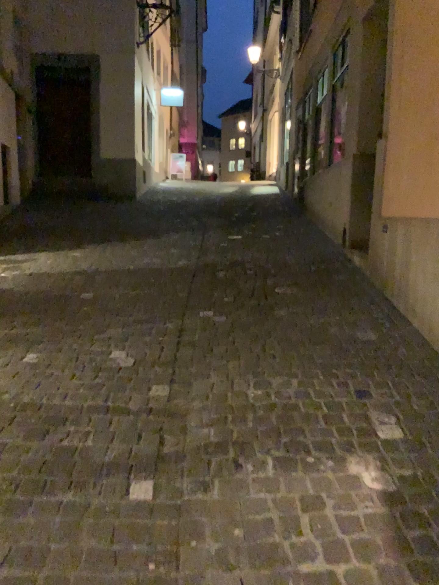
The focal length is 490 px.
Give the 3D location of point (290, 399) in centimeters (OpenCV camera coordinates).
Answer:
(35, 56, 239)

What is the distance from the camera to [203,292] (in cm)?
408

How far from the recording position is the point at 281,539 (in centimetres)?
156

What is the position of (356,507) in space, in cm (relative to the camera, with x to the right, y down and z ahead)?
(47, 76, 168)

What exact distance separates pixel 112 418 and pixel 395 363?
1.58 metres

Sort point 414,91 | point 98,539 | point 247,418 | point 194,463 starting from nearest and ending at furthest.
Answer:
point 98,539 → point 194,463 → point 247,418 → point 414,91

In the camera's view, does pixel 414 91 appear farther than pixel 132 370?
Yes

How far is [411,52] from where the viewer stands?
134 inches

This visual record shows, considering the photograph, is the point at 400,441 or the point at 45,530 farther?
the point at 400,441

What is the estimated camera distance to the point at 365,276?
178 inches

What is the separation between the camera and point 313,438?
81.4 inches

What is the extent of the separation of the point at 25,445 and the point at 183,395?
77 cm

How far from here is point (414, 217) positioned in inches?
138

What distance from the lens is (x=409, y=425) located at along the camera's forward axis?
2154 mm

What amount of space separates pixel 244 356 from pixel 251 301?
1005 millimetres

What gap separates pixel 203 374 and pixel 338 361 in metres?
0.78

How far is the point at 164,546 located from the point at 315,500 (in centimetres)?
54

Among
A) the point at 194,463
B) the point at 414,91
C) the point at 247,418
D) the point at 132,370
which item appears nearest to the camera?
the point at 194,463

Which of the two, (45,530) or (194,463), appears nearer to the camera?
(45,530)

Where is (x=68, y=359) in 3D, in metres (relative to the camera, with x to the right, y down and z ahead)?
(-0.86, 0.42, 2.81)

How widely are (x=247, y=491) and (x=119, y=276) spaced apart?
302cm

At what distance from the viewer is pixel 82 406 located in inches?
91.2

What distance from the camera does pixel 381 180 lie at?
3.84 metres
